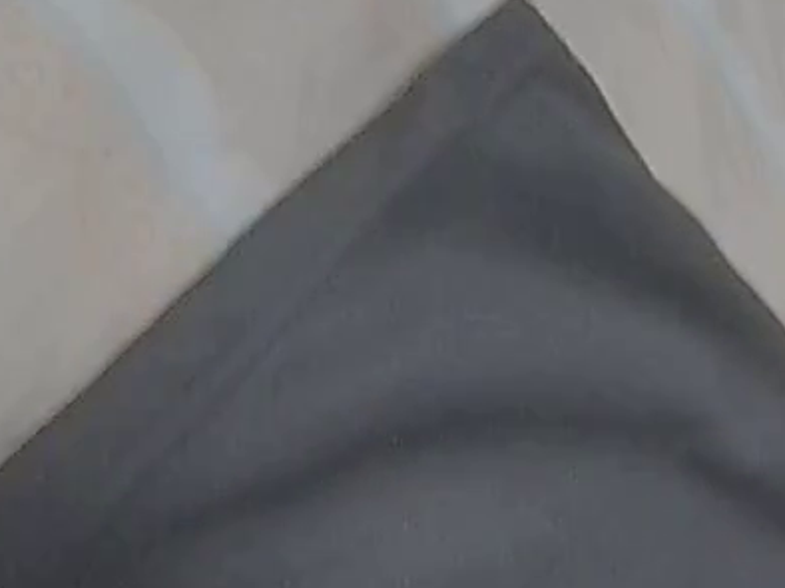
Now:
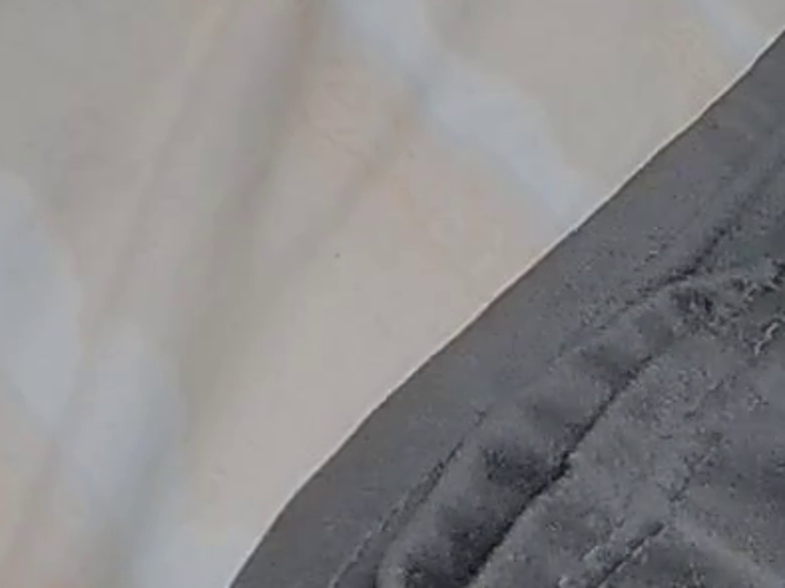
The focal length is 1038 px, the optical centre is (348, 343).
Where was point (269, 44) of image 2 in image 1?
out of view
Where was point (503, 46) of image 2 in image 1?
out of view
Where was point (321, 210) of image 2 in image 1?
out of view
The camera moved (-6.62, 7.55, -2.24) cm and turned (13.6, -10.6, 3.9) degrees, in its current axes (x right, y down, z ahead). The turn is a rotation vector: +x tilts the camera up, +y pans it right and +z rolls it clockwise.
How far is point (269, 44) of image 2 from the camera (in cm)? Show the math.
Match in image 1: out of view, so can't triangulate
Estimated depth ≈ 13.9 cm
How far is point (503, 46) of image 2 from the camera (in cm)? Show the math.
Match in image 1: out of view, so can't triangulate
Estimated depth ≈ 15.8 cm
